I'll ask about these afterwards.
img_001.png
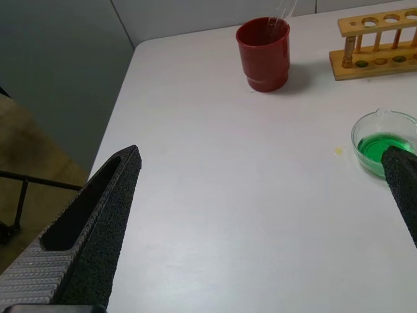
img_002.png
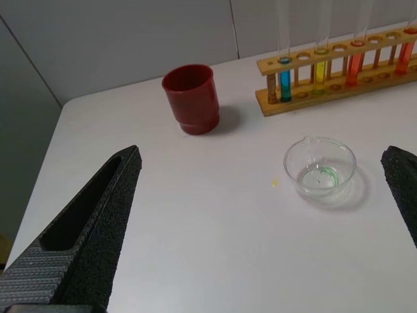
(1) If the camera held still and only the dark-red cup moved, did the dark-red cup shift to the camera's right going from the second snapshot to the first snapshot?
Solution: yes
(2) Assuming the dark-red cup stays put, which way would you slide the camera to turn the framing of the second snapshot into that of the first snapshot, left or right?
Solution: left
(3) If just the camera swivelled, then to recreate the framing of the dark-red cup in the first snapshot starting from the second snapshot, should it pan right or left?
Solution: left
